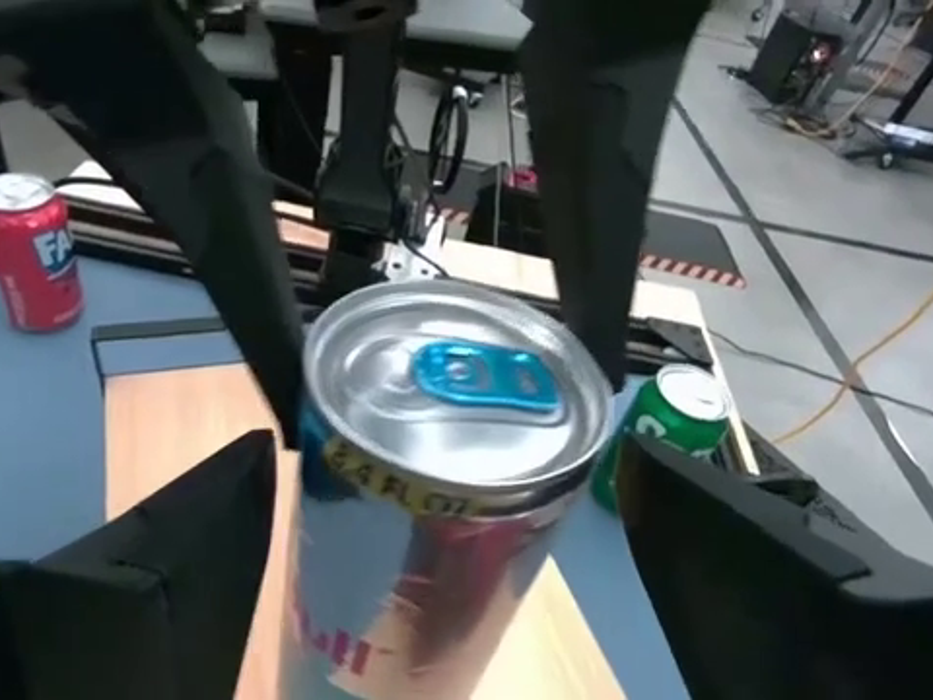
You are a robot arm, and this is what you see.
Say the depth of the can near (457, 411). Give it in centimetres. Answer: 10.2
What is the vertical displacement of the can near (457, 411) from the gripper axis in the end effector's frame? Give it in centimetres. Answer: up: 1.1
